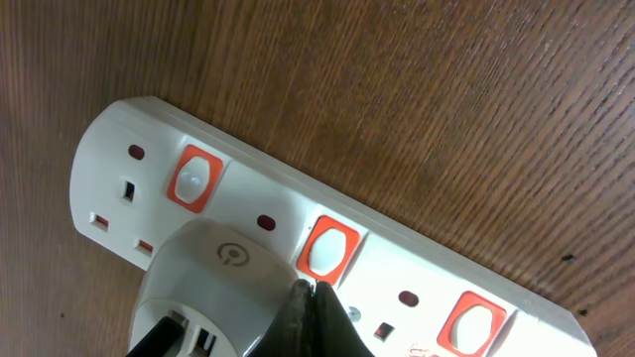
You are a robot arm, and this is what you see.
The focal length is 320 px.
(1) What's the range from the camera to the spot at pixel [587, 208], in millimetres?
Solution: 110 millimetres
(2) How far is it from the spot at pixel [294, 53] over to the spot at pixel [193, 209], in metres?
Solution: 0.071 metres
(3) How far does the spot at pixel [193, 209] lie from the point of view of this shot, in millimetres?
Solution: 124 millimetres
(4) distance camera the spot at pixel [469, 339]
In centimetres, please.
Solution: 11.1 centimetres
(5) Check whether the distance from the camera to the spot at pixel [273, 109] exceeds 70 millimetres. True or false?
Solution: true
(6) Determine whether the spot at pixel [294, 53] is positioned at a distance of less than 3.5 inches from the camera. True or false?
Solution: false
